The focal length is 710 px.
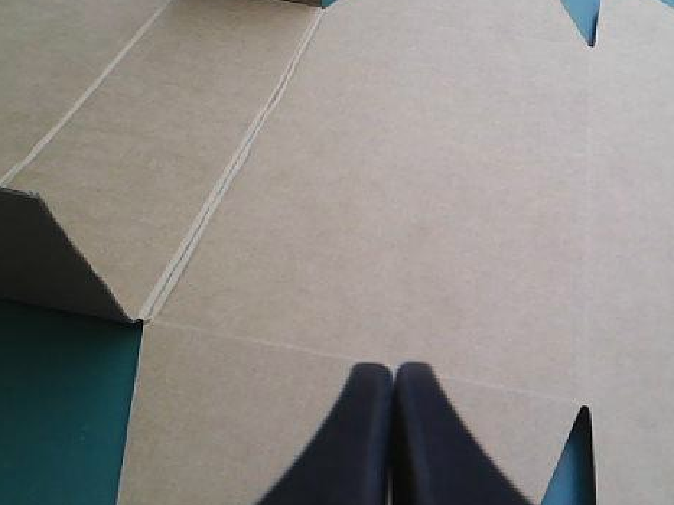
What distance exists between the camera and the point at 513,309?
0.32 m

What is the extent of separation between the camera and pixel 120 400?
0.923ft

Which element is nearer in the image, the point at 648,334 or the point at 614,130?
the point at 648,334

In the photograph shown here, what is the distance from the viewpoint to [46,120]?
1.280 ft

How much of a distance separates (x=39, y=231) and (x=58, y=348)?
0.230 ft

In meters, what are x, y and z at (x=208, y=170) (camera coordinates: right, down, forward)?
(-0.065, -0.042, 0.368)

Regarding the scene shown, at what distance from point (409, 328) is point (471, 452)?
217 millimetres

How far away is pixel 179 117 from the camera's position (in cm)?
39.6

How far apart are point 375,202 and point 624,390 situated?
14.6 centimetres

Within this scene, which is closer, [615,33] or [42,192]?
[42,192]

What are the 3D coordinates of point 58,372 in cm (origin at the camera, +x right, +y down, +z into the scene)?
(-10.8, 4.7, 28.9)

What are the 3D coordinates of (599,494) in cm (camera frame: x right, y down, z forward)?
(9.6, 8.8, 25.9)

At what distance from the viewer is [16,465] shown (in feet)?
0.87

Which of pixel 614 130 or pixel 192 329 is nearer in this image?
pixel 192 329

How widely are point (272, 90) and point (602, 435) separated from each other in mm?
260

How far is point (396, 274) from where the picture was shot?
326 mm

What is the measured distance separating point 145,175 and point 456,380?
0.19m

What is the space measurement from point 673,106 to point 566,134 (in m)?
0.08

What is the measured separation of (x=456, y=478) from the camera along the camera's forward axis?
0.08 meters

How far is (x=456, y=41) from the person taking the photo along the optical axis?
0.46m

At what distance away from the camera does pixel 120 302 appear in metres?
0.31
